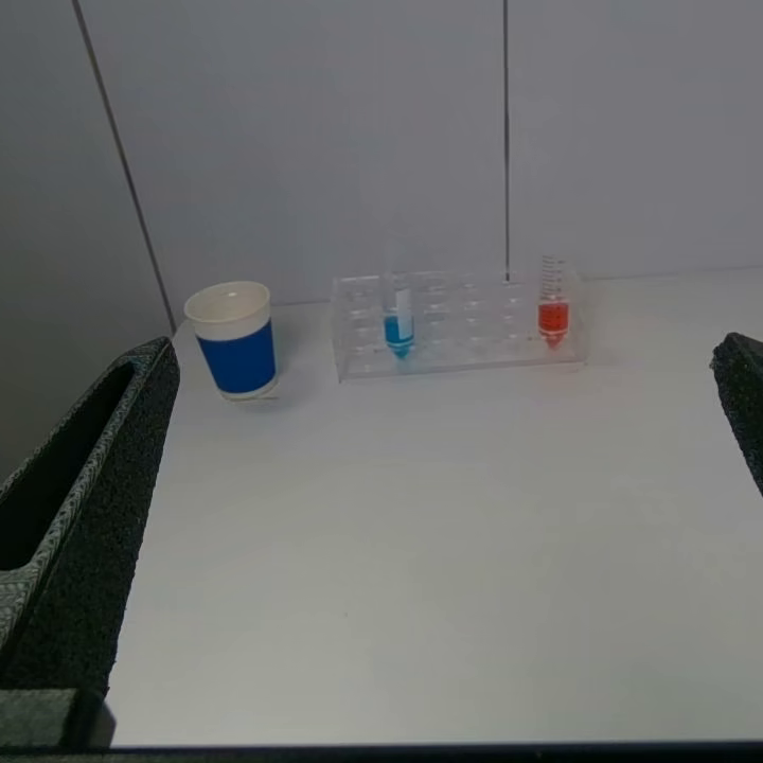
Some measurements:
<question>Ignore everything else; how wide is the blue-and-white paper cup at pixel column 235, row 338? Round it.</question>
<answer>approx. 7cm</answer>
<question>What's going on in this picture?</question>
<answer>A gripper's dark jaws frame a white surface where a paper cup stands beside a clear rack holding two tubes of coloured liquid.</answer>
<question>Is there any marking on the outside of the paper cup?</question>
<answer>Yes, a wide, plain blue band wraps around the white cup.</answer>
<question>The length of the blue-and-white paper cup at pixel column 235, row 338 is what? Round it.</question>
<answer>approx. 11cm</answer>
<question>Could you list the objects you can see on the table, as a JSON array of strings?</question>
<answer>["paper cup", "clear tube rack", "tube with blue liquid", "tube with red liquid"]</answer>
